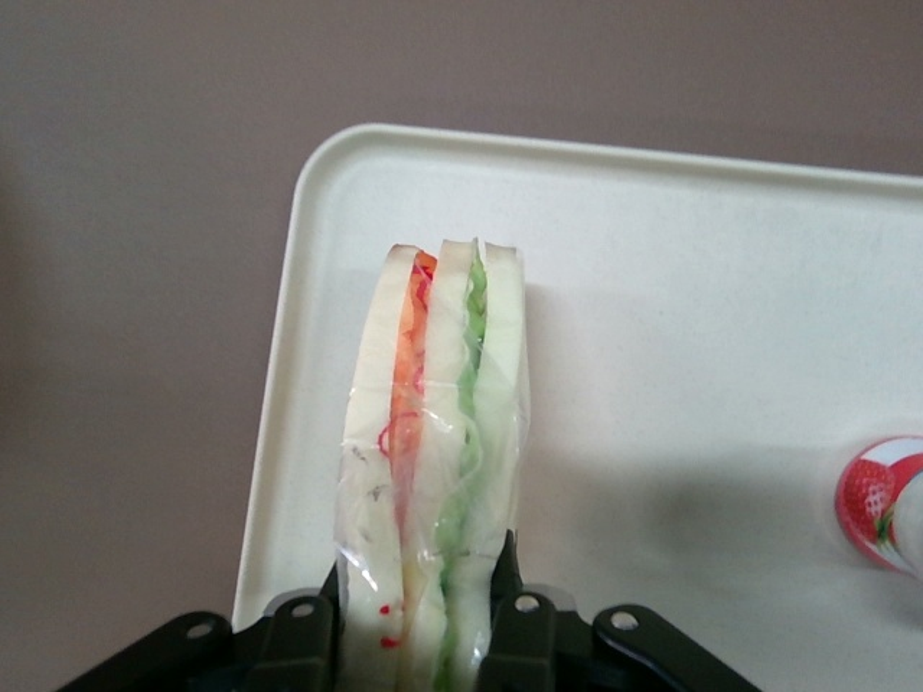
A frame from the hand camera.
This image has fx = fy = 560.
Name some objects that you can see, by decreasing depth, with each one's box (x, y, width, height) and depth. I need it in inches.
1. white tray: [234, 125, 689, 567], 8.6 in
2. red strawberry yogurt cup: [835, 435, 88, 140], 7.2 in

